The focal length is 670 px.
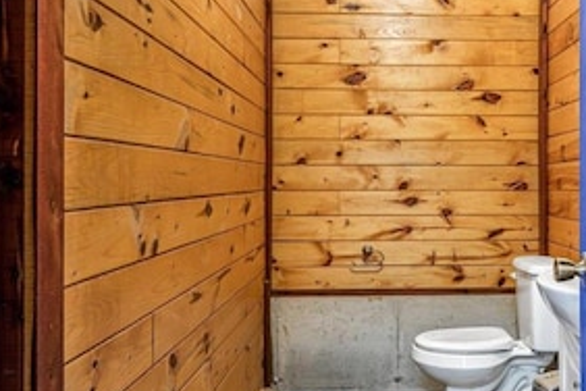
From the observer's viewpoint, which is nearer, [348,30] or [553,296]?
[553,296]

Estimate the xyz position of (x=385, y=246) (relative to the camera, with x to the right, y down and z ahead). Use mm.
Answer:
(497, 267, 3460)

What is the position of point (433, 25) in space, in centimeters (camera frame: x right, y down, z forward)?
(74, -89, 341)

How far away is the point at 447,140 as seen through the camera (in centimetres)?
341

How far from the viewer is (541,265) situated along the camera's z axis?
9.48 feet

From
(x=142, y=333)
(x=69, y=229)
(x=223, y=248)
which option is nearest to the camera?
(x=69, y=229)

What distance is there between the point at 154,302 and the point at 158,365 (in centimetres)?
16

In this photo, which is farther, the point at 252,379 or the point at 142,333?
the point at 252,379

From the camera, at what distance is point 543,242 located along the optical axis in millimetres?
3317

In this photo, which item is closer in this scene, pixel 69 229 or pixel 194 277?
pixel 69 229

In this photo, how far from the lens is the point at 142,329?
154 cm

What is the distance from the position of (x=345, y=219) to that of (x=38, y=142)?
2496mm

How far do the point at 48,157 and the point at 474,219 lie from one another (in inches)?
105

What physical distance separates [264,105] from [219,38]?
1035 mm

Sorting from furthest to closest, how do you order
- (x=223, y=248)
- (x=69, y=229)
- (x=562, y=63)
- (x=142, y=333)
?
1. (x=562, y=63)
2. (x=223, y=248)
3. (x=142, y=333)
4. (x=69, y=229)

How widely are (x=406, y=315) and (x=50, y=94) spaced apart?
8.60 feet

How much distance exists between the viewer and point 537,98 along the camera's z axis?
335cm

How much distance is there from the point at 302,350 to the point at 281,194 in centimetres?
81

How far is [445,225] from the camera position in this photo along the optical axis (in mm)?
3428

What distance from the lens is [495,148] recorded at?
3.39m

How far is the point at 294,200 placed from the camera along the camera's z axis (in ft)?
11.5

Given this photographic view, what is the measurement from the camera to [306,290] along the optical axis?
11.5ft

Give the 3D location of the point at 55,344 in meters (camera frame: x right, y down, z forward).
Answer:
(-0.36, 0.23, 1.12)
